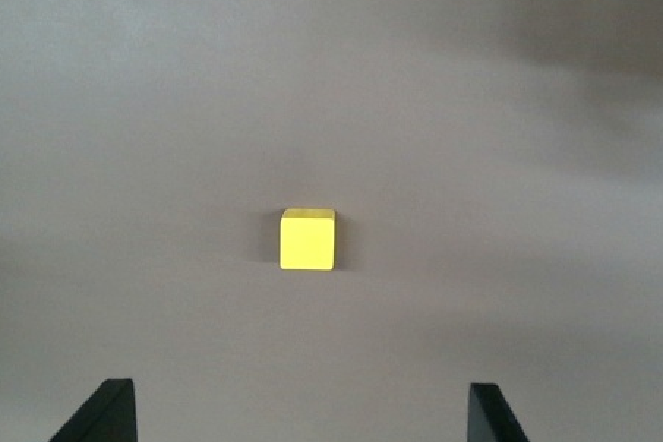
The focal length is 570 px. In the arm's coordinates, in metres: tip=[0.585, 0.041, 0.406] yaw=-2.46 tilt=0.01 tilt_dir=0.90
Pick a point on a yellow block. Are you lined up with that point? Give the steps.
Yellow block: at (306, 229)
Going straight down, the gripper lands at: (334, 202)
Gap right in the image: about -0.024 m
Gap up in the image: about -0.017 m
Image right, in the arm's axes = (cos(yaw), sin(yaw)) = (cos(-2.46), sin(-2.46)) = (-0.777, -0.630)
Image up, in the arm's axes = (-sin(yaw), cos(yaw)) = (0.630, -0.777)
Move = gap right * image right + gap up * image up = -0.024 * (-0.777, -0.630) + (-0.017) * (0.630, -0.777) = (0.008, 0.028) m
Target = tip + move = (0.585, 0.041) + (0.008, 0.028) = (0.593, 0.069) m
Length of the move = sqrt(0.008^2 + 0.028^2) = 0.029 m
Lined up (within 0.02 m)? 0.029 >= 0.02, so no
